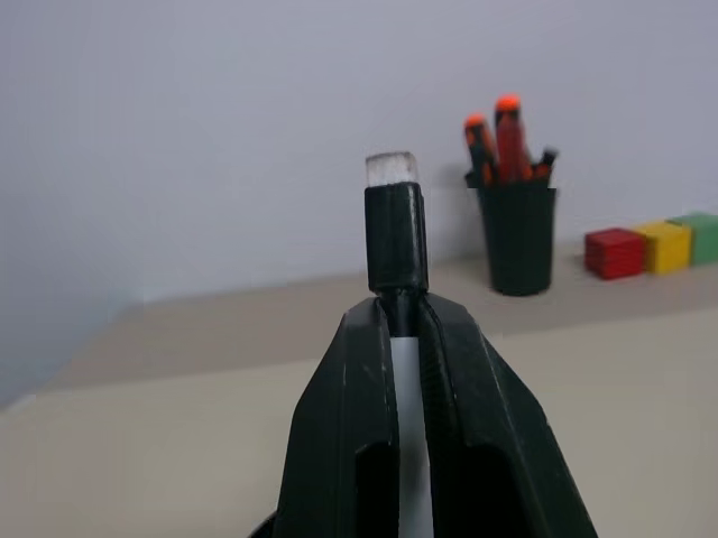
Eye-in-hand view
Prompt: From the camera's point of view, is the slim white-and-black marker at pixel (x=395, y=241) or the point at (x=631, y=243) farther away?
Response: the point at (x=631, y=243)

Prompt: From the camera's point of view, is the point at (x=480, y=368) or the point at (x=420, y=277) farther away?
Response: the point at (x=420, y=277)

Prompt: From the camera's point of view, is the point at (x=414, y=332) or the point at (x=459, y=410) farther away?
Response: the point at (x=414, y=332)

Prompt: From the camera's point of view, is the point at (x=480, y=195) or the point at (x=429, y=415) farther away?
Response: the point at (x=480, y=195)

